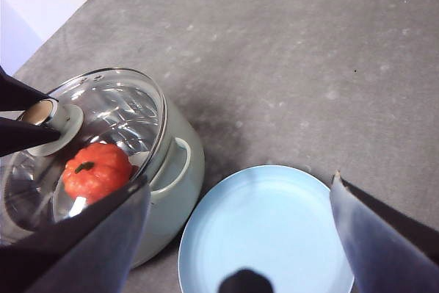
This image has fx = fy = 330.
how much to nudge the hand left or right for the pumpkin at x=97, y=170
A rough figure will do. I'd say 17 centimetres to the left.
how far is the pumpkin at x=97, y=170 in front of gripper along the direction its pointing
A rough figure will do. 23 centimetres along the approach axis.
